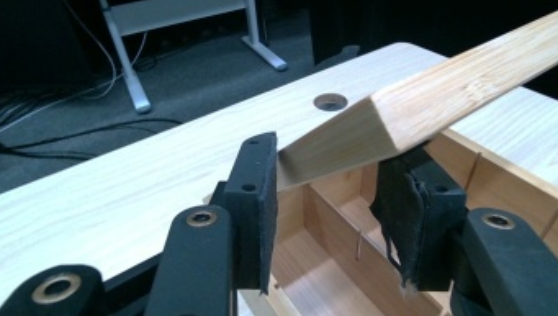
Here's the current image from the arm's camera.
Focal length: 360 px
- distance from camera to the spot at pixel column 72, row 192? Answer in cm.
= 41.5
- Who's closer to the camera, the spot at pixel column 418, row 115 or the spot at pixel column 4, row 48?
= spot at pixel column 418, row 115
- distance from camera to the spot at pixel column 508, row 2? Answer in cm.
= 103.1
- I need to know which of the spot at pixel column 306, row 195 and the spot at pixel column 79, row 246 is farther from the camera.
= spot at pixel column 79, row 246
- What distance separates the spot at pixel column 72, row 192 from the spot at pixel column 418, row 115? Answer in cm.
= 43.4
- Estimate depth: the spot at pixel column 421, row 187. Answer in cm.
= 7.5
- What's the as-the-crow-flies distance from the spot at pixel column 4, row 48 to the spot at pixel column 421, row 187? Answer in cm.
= 212.9
